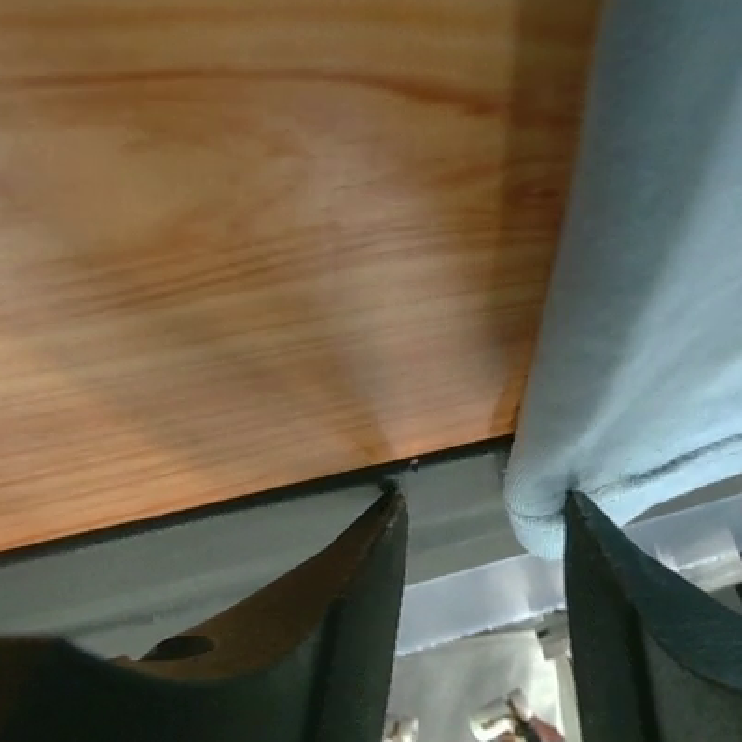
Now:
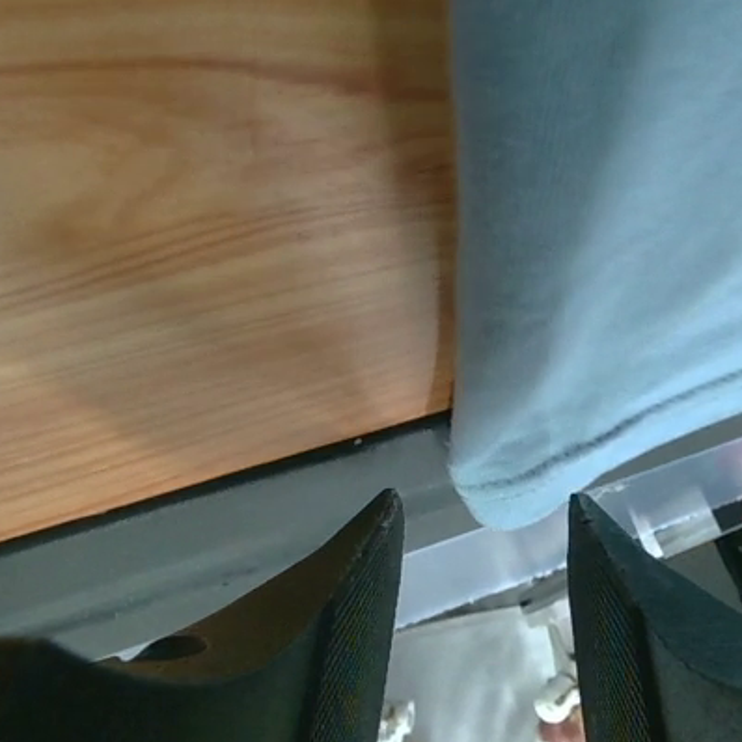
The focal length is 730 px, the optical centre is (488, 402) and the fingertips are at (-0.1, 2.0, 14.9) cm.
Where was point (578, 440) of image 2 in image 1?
[633, 472]
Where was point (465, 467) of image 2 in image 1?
[519, 491]
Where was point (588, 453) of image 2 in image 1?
[640, 485]
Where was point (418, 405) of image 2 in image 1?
[474, 431]
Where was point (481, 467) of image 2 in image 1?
[536, 492]
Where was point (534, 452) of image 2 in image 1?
[589, 480]
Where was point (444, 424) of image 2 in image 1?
[504, 448]
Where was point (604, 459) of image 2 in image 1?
[656, 492]
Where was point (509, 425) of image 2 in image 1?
[569, 453]
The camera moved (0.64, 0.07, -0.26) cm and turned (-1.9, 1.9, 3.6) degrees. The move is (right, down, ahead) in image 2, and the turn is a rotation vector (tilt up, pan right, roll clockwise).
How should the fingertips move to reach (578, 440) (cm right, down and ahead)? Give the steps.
Match in image 1: (633, 472)
Lens distortion: small
With the camera's turn undone = (633, 472) rotated by (1.9, -1.9, -3.6) degrees = (611, 439)
Disparity in x = 611 - 578 = 33 px
Pixels from centre = 611 - 488 = 123 px
Depth = (focal length * move right - pixels from centre * move ahead) / disparity = (730 * 0.64 - 123 * (-0.26)) / 33 = (467.2 - (-31.98)) / 33 = 499.18 / 33 = 15.1 cm
Right of the camera = (x - centre x) * depth / focal length = (578 - 488) * 15.1 / 730 = 1.9 cm
Down from the camera = (y - centre y) * depth / focal length = (440 - 402) * 15.1 / 730 = 0.8 cm
Offset = (right, down, depth) - fingertips = (1.9, 0.8, 15.1) - (-0.1, 2.0, 14.9) = (2.0, -1.2, 0.2) cm
Between the fingers? maybe
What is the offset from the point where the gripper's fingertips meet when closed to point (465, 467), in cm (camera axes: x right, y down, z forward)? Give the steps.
Match in image 1: (519, 491)
Lens distortion: small
With the camera's turn undone = (519, 491) rotated by (1.9, -1.9, -3.6) degrees = (499, 465)
Disparity in x = 499 - 465 = 34 px
Pixels from centre = 499 - 488 = 11 px
Depth = (focal length * move right - pixels from centre * move ahead) / disparity = (730 * 0.64 - 11 * (-0.26)) / 34 = (467.2 - (-2.86)) / 34 = 470.06 / 34 = 13.8 cm
Right of the camera = (x - centre x) * depth / focal length = (465 - 488) * 13.8 / 730 = -0.4 cm
Down from the camera = (y - centre y) * depth / focal length = (467 - 402) * 13.8 / 730 = 1.2 cm
Offset = (right, down, depth) - fingertips = (-0.4, 1.2, 13.8) - (-0.1, 2.0, 14.9) = (-0.3, -0.8, -1.1) cm
Between the fingers? maybe
